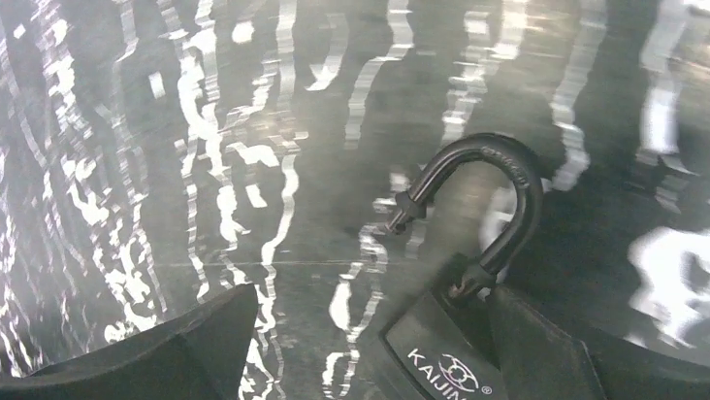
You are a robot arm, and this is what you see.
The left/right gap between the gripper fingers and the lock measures 1 in to the right.
